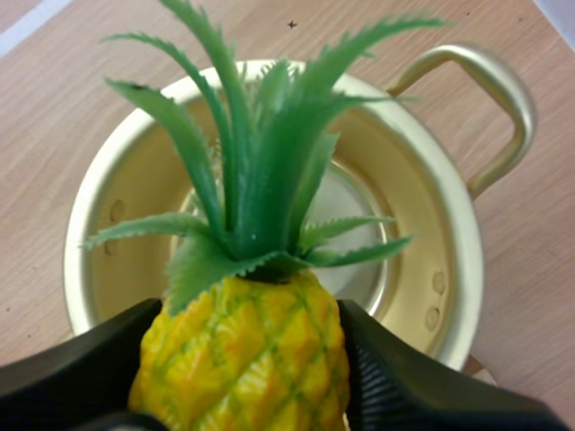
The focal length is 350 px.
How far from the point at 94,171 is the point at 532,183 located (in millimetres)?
226

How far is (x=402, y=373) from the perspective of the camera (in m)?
0.070

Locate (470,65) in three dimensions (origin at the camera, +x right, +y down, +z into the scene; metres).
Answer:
(0.062, -0.053, 0.118)

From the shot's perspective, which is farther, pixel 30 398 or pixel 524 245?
pixel 524 245

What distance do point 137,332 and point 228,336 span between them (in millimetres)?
36

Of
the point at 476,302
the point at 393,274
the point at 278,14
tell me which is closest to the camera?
the point at 476,302

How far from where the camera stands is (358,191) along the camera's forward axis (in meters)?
0.199

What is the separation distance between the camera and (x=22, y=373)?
2.69 inches

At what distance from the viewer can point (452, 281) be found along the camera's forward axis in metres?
0.128

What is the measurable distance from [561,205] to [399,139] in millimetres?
131

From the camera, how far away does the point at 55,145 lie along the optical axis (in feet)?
0.719

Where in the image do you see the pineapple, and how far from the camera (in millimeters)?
[243, 351], 78 millimeters

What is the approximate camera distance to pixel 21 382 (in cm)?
6.4

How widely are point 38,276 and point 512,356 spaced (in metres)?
0.289

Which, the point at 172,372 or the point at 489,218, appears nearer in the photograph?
the point at 172,372

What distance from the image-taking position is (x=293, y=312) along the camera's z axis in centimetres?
8.7

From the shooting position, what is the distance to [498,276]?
0.647ft

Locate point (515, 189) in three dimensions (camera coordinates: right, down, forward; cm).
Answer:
(12.9, -1.7, 19.8)

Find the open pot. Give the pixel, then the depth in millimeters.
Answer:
(454, 243), 127 millimeters
